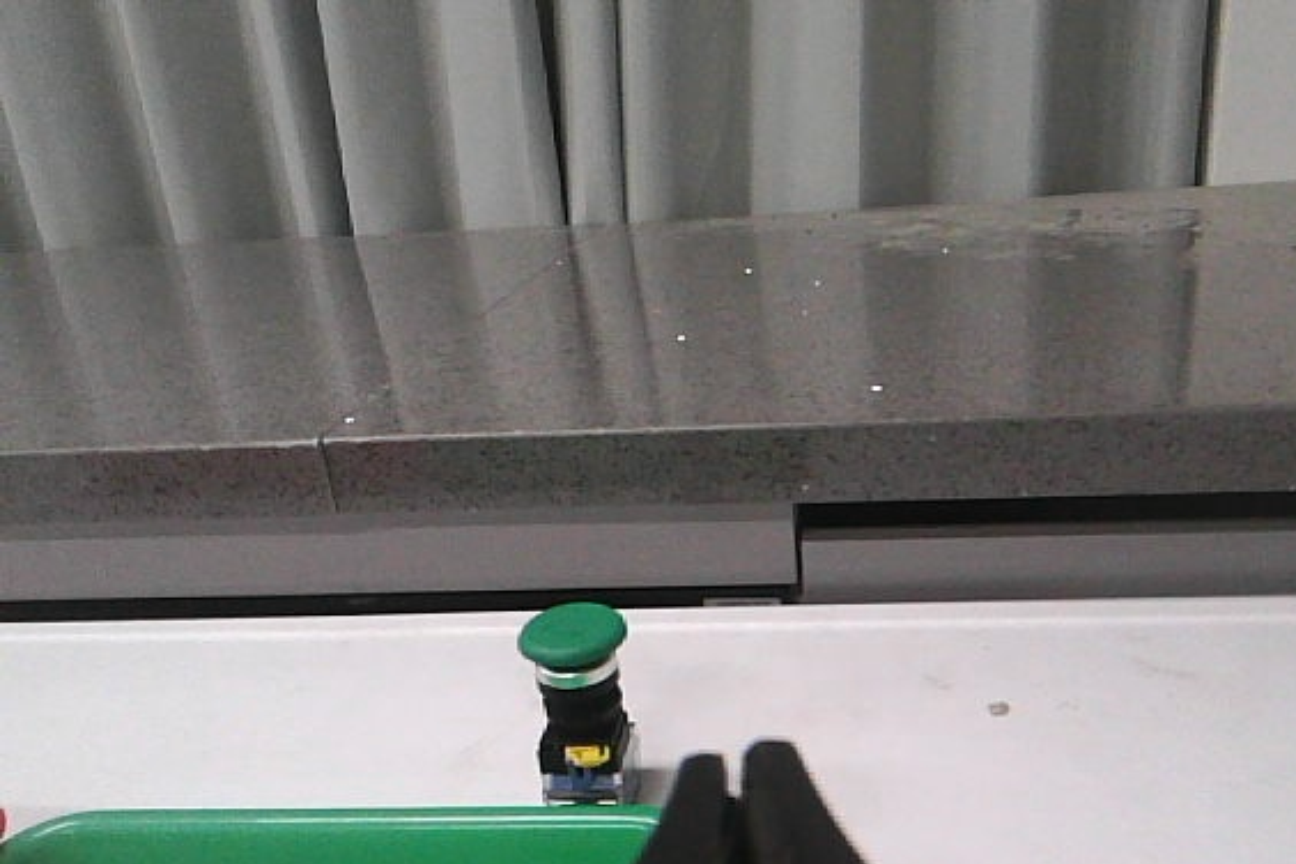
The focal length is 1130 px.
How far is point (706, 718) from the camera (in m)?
0.480
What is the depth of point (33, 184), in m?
1.027
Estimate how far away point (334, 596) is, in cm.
59.8
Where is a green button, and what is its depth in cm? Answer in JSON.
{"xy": [568, 637], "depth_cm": 39.4}
